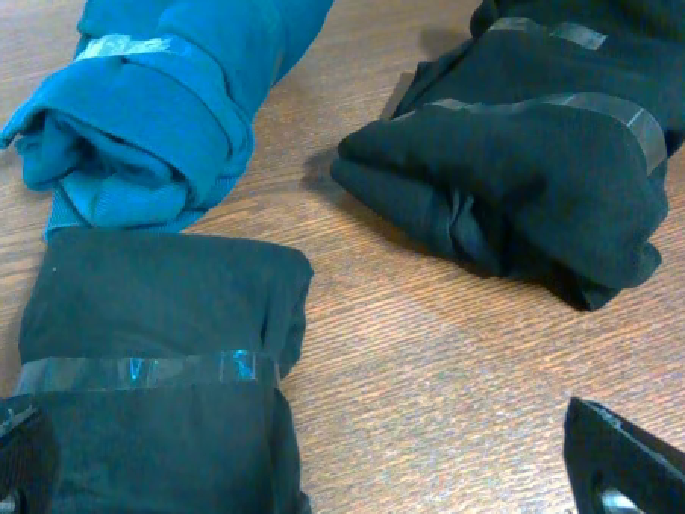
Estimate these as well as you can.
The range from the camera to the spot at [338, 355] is 21.9 centimetres.
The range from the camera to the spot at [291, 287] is 21.0 centimetres.
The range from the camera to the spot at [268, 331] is 19.3 centimetres.
